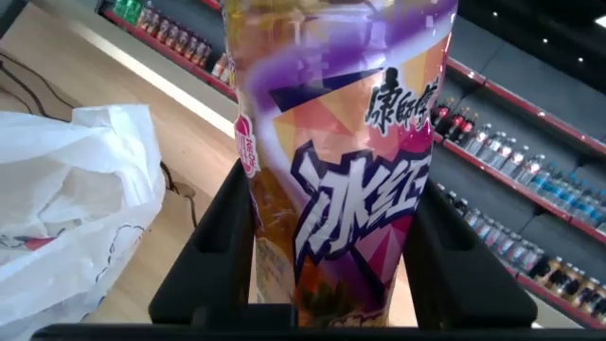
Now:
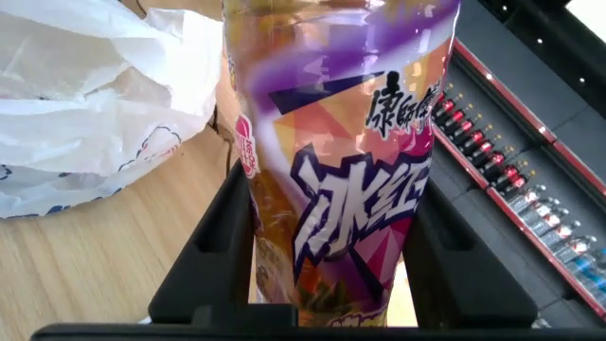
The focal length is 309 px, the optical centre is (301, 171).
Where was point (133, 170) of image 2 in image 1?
[109, 275]
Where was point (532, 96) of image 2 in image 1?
[454, 47]
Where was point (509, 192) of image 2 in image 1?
[461, 139]
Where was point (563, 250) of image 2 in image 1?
[520, 175]
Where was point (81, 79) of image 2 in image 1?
[29, 199]
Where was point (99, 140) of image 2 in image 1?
[71, 268]
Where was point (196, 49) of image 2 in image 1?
[130, 139]
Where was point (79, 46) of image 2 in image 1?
[16, 171]
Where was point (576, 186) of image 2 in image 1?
[514, 115]
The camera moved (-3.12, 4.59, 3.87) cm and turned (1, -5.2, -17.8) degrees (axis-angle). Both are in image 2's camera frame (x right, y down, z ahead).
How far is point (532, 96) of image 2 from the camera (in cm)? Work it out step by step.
Match in image 1: (454, 47)
Lens distortion: small
Corrected for the turn = (454, 47) rotated by (-1, 5.2, 17.8) degrees = (521, 106)
Disparity in x = 521 - 532 = -11 px
Pixels from centre = 521 - 301 = 220 px
Depth = (focal length * move right - pixels from centre * move ahead) / disparity = (309 * (-3.12) - 220 * 3.87) / (-11) = (-964.08 - 851.4) / (-11) = -1815.48 / (-11) = 165.0 cm
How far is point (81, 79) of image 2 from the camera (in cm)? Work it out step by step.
Match in image 1: (29, 199)
Lens distortion: small
Corrected for the turn = (29, 199) rotated by (-1, 5.2, 17.8) degrees = (78, 128)
Disparity in y = 128 - 79 = 49 px
Pixels from centre = 128 - 171 = -43 px
Depth = (focal length * move down - pixels from centre * move ahead) / disparity = (309 * 4.59 - (-43) * 3.87) / 49 = (1418.31 - (-166.41)) / 49 = 1584.72 / 49 = 32.3 cm
